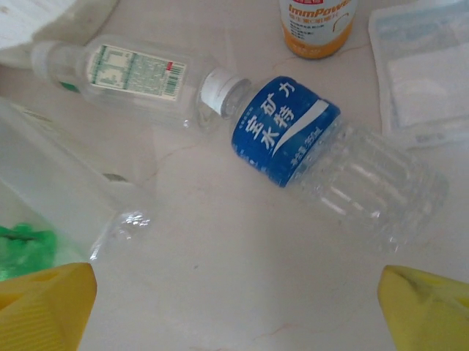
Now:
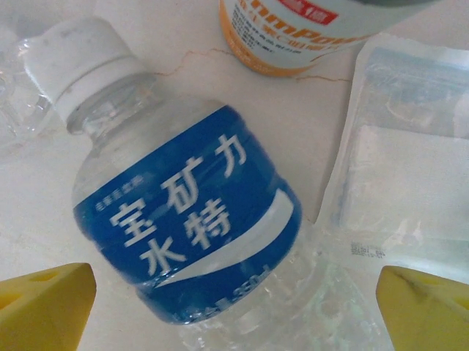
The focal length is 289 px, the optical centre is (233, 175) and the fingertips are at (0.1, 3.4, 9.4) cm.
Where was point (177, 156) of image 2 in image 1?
[263, 95]
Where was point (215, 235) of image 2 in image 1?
[288, 120]
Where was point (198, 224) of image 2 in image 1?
[279, 117]
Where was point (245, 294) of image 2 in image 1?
[311, 142]
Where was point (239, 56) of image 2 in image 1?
[301, 53]
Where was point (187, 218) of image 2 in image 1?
[274, 116]
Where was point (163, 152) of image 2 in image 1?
[257, 96]
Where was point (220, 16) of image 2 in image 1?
[286, 39]
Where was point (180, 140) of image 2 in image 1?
[263, 90]
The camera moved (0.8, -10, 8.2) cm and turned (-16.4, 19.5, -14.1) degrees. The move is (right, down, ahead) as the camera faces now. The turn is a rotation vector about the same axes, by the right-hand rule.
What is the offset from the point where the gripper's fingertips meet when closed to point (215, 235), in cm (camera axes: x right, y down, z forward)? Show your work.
Same point in image 1: (288, 120)
Lens distortion: small
With the camera's turn undone = (288, 120) rotated by (16.4, -19.5, 14.1) degrees = (213, 33)
Shift in y = 33 - 235 = -202 px
Pixels from centre = 33 - 175 = -142 px
Depth = (focal length * move down - pixels from centre * move ahead) / shift = (289 * (-10) - (-142) * 8.2) / (-202) = (-2890 - (-1164.4)) / (-202) = -1725.6 / (-202) = 8.5 cm
Right of the camera = (x - centre x) * depth / focal length = (215 - 233) * 8.5 / 289 = -0.5 cm
Down from the camera = (y - centre y) * depth / focal length = (235 - 175) * 8.5 / 289 = 1.8 cm
From the fingertips = (right, down, depth) - fingertips = (-0.5, 1.8, 8.5) - (0.1, 3.4, 9.4) = (-0.6, -1.6, -0.9) cm
Between the fingers? maybe
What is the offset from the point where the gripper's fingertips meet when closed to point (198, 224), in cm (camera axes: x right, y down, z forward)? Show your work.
Same point in image 1: (279, 117)
Lens distortion: small
With the camera's turn undone = (279, 117) rotated by (16.4, -19.5, 14.1) degrees = (205, 26)
Shift in y = 26 - 224 = -198 px
Pixels from centre = 26 - 175 = -149 px
Depth = (focal length * move down - pixels from centre * move ahead) / shift = (289 * (-10) - (-149) * 8.2) / (-198) = (-2890 - (-1221.8)) / (-198) = -1668.2 / (-198) = 8.4 cm
Right of the camera = (x - centre x) * depth / focal length = (198 - 233) * 8.4 / 289 = -1.0 cm
Down from the camera = (y - centre y) * depth / focal length = (224 - 175) * 8.4 / 289 = 1.4 cm
From the fingertips = (right, down, depth) - fingertips = (-1.0, 1.4, 8.4) - (0.1, 3.4, 9.4) = (-1.1, -2.0, -1.0) cm
Between the fingers? no
